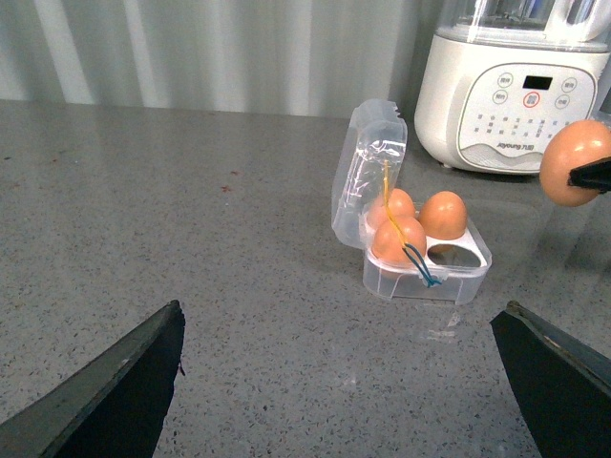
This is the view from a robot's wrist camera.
Along the approach direction, how far must the gripper still advance to reach the box at (425, 277)?
0.15 m.
So is the box at (425, 277) left of the fingers, or right of them?
Right.
